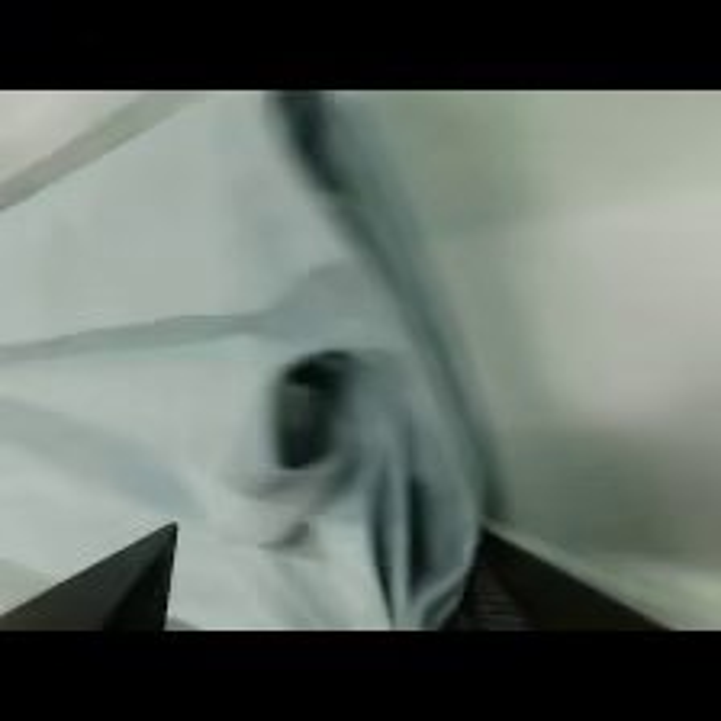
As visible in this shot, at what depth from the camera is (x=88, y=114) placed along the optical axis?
0.193 metres

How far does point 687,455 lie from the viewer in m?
0.133

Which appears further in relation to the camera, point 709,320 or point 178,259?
point 178,259

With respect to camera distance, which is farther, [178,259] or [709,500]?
[178,259]

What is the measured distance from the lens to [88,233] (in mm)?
218

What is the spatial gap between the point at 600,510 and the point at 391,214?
0.074m

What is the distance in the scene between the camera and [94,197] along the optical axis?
20.8cm

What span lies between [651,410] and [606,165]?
0.146 feet

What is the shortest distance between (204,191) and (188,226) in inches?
0.50

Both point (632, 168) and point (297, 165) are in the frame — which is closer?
point (632, 168)

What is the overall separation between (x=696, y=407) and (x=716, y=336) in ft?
0.048

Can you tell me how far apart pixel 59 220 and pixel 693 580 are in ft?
0.636

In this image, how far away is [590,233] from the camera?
12.3cm

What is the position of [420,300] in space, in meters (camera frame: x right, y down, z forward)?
(0.022, -0.021, 0.154)

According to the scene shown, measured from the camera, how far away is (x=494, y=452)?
0.162 m

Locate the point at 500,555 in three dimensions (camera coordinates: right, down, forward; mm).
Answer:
(43, 36, 171)

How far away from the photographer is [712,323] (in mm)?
117

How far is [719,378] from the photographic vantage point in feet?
0.399

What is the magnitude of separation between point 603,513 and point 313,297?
79 millimetres

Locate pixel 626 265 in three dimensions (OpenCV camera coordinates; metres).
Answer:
(0.052, -0.022, 0.122)

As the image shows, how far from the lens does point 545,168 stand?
0.402ft
